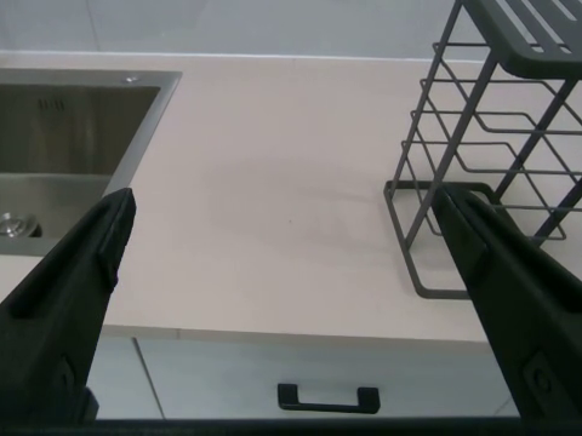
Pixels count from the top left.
**Report the depth value at the drawer handle at (326, 397).**
380 millimetres

**Say the depth of pixel (292, 156).**
475 millimetres

**depth of pixel (571, 394)**
76 millimetres

**What depth does the camera see pixel (364, 326) at?**
306 millimetres

**How far is pixel (364, 326) away from the drawer handle at (326, 397)?**
118 millimetres

